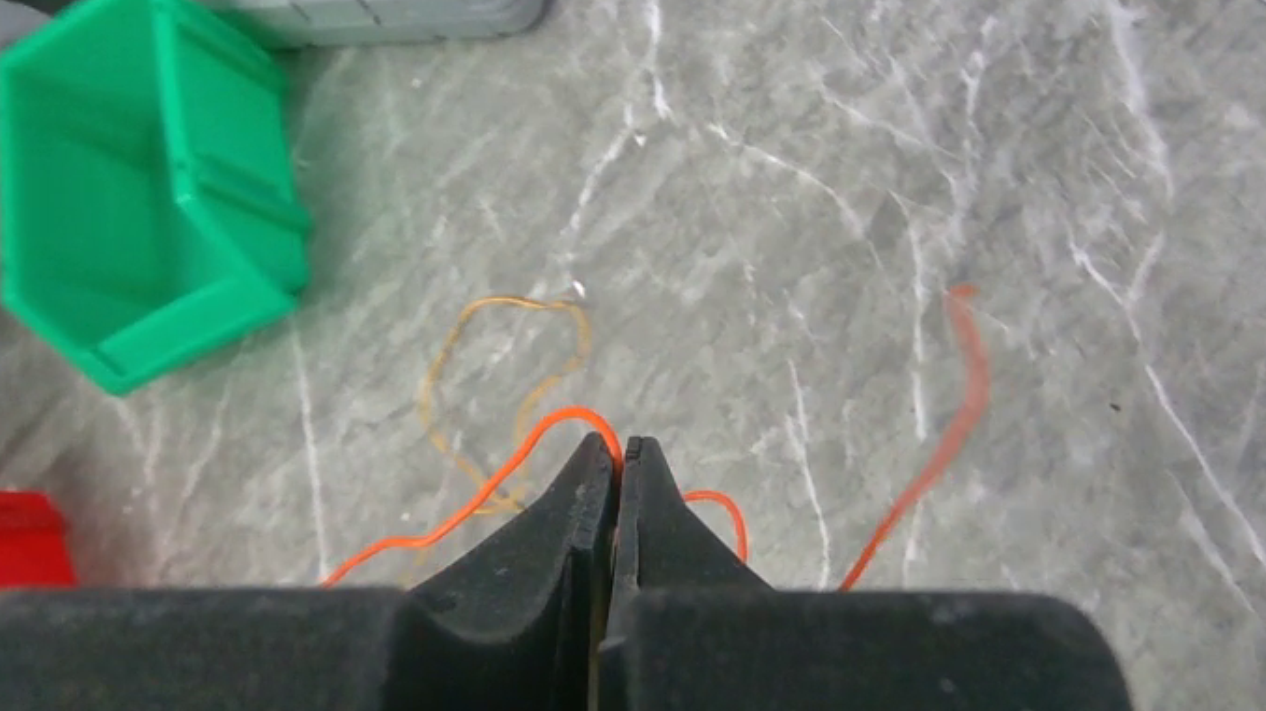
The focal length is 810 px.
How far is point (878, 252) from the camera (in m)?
0.315
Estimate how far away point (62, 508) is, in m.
0.445
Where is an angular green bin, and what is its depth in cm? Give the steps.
Location: (155, 224)
Edge pixels: (58, 15), (218, 346)
Size in pixels = √((218 − 58)² + (346 − 15)²) = 368 px
Physical size ≈ 18.8 cm
Distance from the camera = focal length × physical size ÷ size in pixels = 810 × 18.8 ÷ 368 = 41.4 cm
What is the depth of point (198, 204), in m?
0.345
